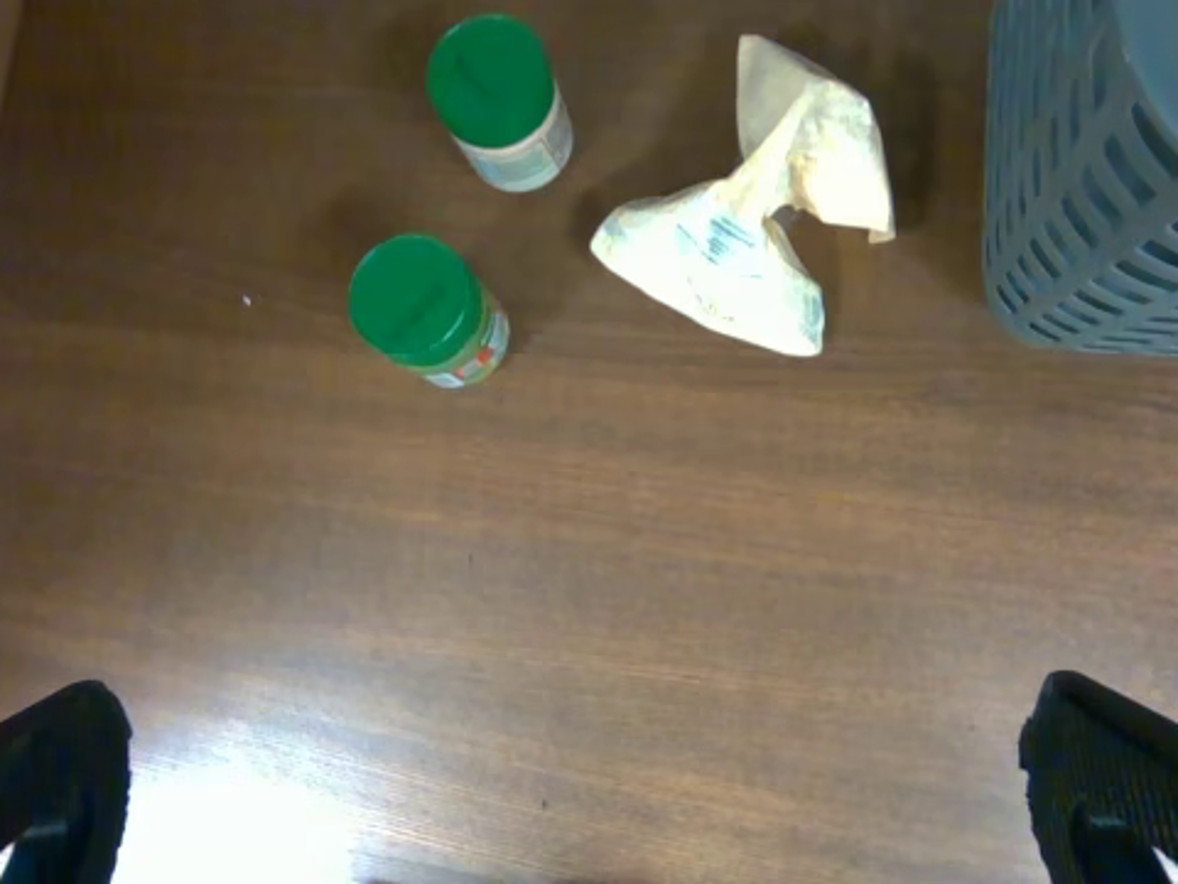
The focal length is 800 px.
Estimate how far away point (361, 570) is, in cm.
48.2
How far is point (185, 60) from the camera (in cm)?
55.0
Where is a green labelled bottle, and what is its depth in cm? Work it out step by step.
Pixel: (428, 315)
Endpoints: (369, 254), (490, 375)
Apparent size = √((490 − 369)² + (375 − 254)²) = 171 px
Physical size ≈ 9.6 cm
Depth = focal length × physical size / apparent size = 800 × 9.6 / 171 = 44.9 cm
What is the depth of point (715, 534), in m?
0.46
